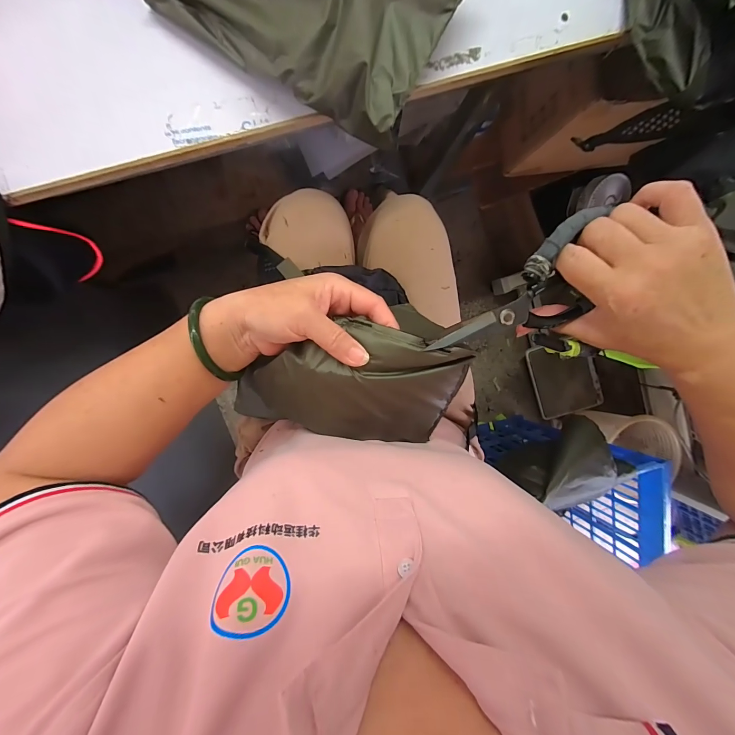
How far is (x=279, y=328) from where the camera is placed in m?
0.240

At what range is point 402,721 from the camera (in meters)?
0.150

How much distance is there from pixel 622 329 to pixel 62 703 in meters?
0.368

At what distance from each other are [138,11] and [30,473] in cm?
45.3

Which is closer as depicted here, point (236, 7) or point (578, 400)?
point (236, 7)

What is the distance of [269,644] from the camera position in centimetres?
16.9

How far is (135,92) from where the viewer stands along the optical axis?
13.56 inches

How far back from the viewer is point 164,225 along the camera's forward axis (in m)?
0.778

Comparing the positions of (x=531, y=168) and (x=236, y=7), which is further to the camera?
(x=531, y=168)

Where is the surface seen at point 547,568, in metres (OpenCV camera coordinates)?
(0.119, 0.133, 0.214)

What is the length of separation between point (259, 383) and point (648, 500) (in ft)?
3.438

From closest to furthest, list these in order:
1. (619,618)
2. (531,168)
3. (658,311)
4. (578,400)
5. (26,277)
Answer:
(619,618), (658,311), (26,277), (531,168), (578,400)

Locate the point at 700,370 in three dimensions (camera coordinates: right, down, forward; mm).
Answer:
(232, 2, 226)

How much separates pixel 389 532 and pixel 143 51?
52.4 centimetres

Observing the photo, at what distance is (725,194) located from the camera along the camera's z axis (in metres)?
0.351

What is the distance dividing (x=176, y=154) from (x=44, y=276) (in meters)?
0.242

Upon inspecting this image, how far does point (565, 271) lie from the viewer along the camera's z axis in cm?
23.2

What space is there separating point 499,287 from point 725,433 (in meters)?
0.935

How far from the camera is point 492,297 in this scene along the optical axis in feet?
3.787

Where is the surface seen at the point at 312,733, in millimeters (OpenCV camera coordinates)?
(-22, 148, 131)

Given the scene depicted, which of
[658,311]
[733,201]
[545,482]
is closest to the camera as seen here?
[658,311]

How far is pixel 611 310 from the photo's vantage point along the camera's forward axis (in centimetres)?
22.0

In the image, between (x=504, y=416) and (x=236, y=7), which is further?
(x=504, y=416)
